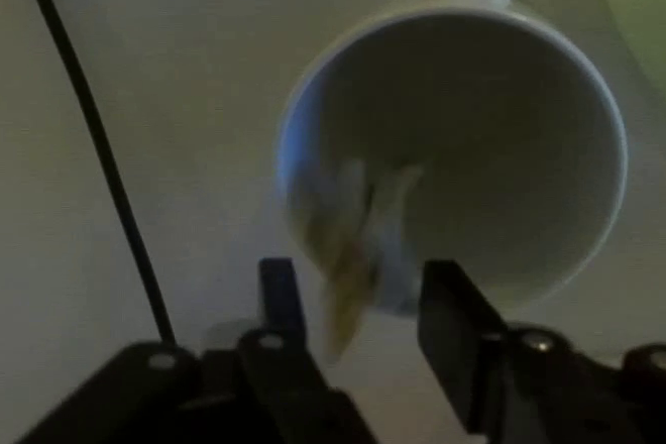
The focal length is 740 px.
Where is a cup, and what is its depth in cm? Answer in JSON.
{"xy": [512, 174], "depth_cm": 20.5}
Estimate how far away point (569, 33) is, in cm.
25.6
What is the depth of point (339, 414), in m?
0.099
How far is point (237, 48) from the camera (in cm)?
29.5
